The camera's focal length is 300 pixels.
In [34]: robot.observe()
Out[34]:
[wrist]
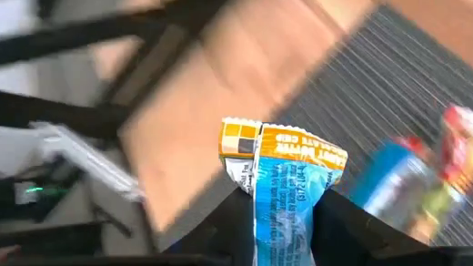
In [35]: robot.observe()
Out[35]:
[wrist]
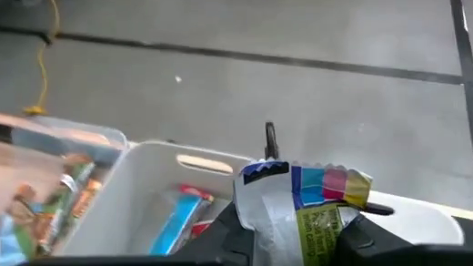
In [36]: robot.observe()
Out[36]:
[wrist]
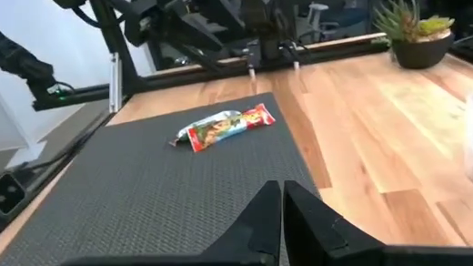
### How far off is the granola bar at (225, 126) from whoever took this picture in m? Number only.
0.467

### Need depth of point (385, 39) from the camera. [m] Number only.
0.683

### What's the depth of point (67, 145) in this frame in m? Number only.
0.542

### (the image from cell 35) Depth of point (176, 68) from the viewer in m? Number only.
1.914

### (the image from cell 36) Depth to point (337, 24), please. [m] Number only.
3.285

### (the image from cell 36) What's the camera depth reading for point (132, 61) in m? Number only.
0.751

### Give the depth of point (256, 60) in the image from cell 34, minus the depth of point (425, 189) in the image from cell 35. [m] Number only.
-0.850

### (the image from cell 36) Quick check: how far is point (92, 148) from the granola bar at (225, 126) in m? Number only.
0.255

